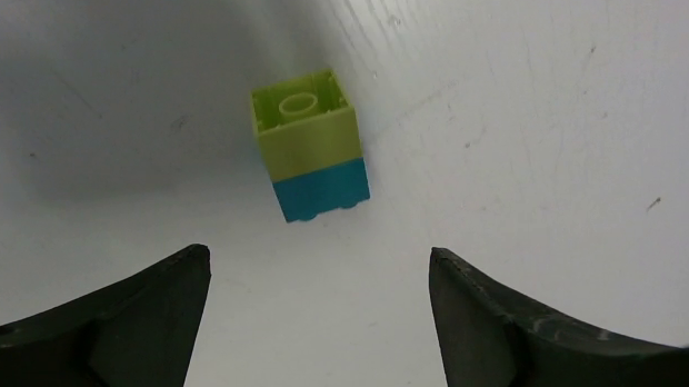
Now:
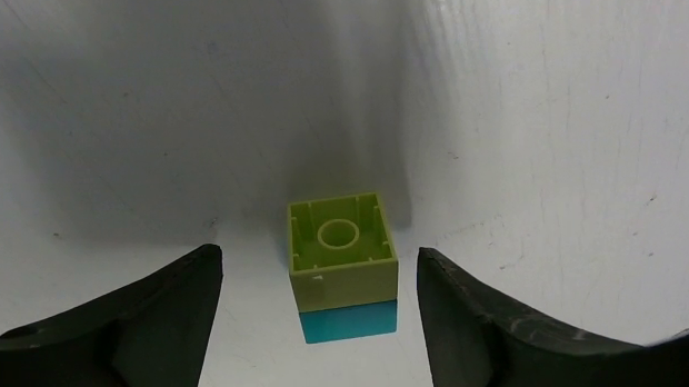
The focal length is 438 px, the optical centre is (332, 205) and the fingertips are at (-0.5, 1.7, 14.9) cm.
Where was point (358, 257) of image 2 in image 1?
[318, 113]
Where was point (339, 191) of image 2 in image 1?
[295, 73]
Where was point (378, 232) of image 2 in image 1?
[335, 95]
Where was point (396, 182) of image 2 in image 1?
[347, 56]
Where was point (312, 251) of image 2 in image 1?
[275, 118]
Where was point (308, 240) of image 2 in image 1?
[270, 112]
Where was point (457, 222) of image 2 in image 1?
[413, 96]
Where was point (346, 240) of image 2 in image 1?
[305, 106]
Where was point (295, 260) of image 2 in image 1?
[259, 127]
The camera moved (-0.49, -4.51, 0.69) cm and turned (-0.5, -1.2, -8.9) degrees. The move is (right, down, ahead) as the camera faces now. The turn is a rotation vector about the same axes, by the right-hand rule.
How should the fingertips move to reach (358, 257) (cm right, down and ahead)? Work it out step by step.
Match in image 1: (318, 113)
Lens distortion: small
Without the rotation = (318, 113) rotated by (0.5, 1.2, 8.9) degrees = (342, 109)
Parallax in y = 109 − 257 = -148 px
Pixels from centre = 109 − 205 = -96 px
Depth = (focal length × move down − pixels from centre × move ahead) ÷ parallax = (438 × (-4.51) − (-96) × 0.69) ÷ (-148) = (-1975.38 − (-66.24)) ÷ (-148) = -1909.14 ÷ (-148) = 12.9 cm
Right of the camera = (x − centre x) × depth ÷ focal length = (358 − 332) × 12.9 ÷ 438 = 0.8 cm
Down from the camera = (y − centre y) × depth ÷ focal length = (257 − 205) × 12.9 ÷ 438 = 1.5 cm
From the fingertips = (right, down, depth) − fingertips = (0.8, 1.5, 12.9) − (-0.5, 1.7, 14.9) = (1.3, -0.2, -2.0) cm
Between the fingers? maybe
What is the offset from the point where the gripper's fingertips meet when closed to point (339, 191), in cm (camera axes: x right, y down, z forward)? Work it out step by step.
Match in image 1: (295, 73)
Lens distortion: small
Without the rotation = (295, 73) rotated by (0.5, 1.2, 8.9) degrees = (325, 66)
Parallax in y = 66 − 191 = -125 px
Pixels from centre = 66 − 205 = -139 px
Depth = (focal length × move down − pixels from centre × move ahead) ÷ parallax = (438 × (-4.51) − (-139) × 0.69) ÷ (-125) = (-1975.38 − (-95.91)) ÷ (-125) = -1879.47 ÷ (-125) = 15.0 cm
Right of the camera = (x − centre x) × depth ÷ focal length = (339 − 332) × 15.0 ÷ 438 = 0.2 cm
Down from the camera = (y − centre y) × depth ÷ focal length = (191 − 205) × 15.0 ÷ 438 = -0.5 cm
From the fingertips = (right, down, depth) − fingertips = (0.2, -0.5, 15.0) − (-0.5, 1.7, 14.9) = (0.7, -2.2, 0.1) cm
Between the fingers? no
